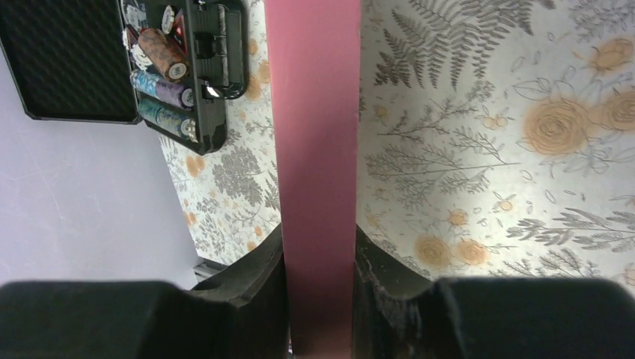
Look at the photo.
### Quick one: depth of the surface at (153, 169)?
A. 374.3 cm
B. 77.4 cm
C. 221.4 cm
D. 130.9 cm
B.

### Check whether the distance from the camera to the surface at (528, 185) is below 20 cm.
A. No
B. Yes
A.

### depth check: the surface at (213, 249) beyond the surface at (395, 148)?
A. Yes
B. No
A.

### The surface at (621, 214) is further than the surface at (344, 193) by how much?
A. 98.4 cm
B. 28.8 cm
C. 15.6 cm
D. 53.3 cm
C.

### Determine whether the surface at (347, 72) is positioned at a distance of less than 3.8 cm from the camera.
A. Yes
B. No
B.

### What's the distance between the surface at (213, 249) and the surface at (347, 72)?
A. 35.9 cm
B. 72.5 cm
B.

